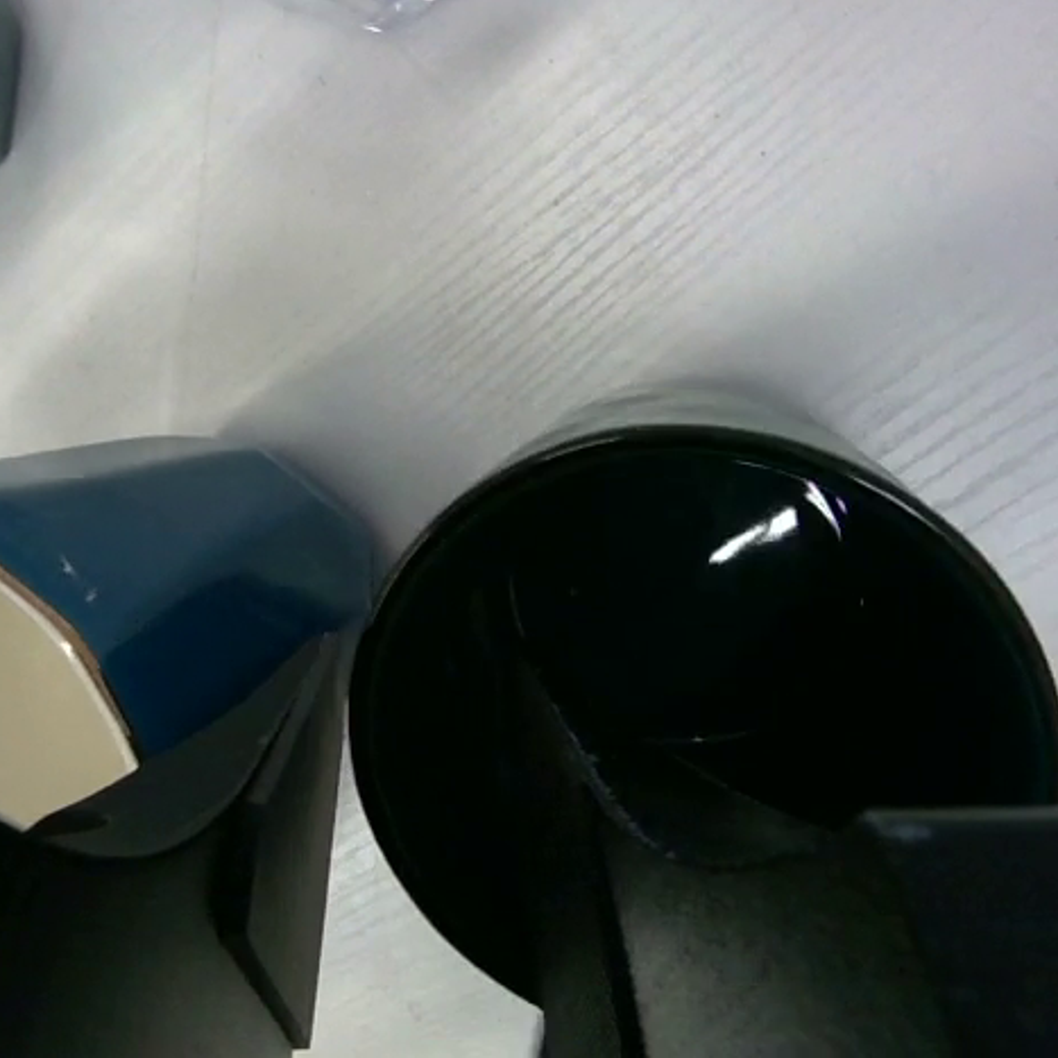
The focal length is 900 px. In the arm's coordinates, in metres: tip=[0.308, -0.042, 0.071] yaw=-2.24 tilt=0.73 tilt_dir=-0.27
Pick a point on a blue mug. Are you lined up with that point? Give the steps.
Blue mug: at (118, 585)
Spot straight below the gripper: (419, 635)
Error right in the picture ≈ -0.032 m
Error up in the picture ≈ 0.016 m
Picture right, in the arm's axes = (cos(yaw), sin(yaw)) = (cos(-2.24), sin(-2.24)) = (-0.620, -0.784)
Picture up, in the arm's axes = (-sin(yaw), cos(yaw)) = (0.784, -0.620)
Move = error right × picture right + error up × picture up = -0.032 × (-0.620, -0.784) + 0.016 × (0.784, -0.620) = (0.032, 0.015) m
Goal = tip + move = (0.308, -0.042) + (0.032, 0.015) = (0.340, -0.027) m
Distance to move = √(0.032² + 0.015²) = 0.035 m
Lined up (within 0.02 m)? 0.035 ≥ 0.02, so no
